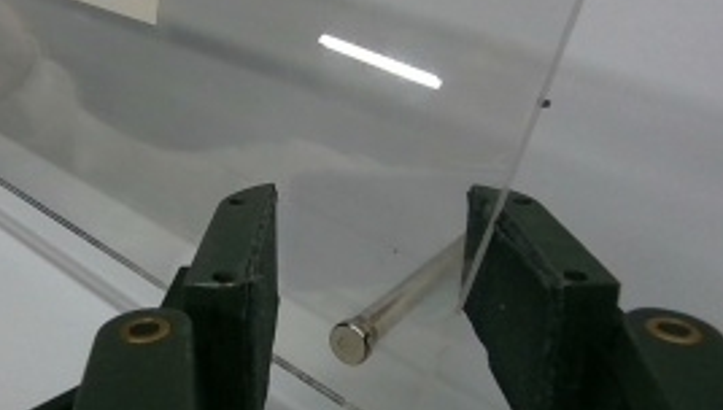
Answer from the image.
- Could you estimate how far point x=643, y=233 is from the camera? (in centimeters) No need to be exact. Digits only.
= 15
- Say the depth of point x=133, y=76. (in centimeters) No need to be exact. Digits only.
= 21
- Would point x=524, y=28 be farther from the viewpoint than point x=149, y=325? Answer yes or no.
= yes
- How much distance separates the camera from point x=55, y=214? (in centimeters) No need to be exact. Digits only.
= 18
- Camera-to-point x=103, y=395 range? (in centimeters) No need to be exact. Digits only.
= 6
